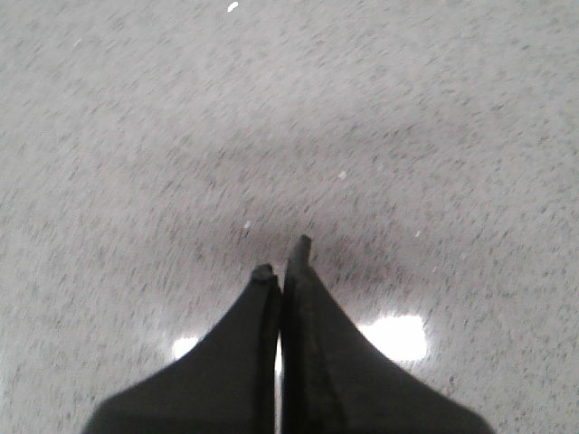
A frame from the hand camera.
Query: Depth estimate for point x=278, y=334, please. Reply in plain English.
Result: That's 4.2 inches.
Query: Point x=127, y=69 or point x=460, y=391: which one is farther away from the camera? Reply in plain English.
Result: That's point x=127, y=69.
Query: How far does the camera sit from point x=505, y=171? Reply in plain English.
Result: It's about 11.5 inches away.
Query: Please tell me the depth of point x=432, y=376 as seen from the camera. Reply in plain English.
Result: That's 10.9 inches.
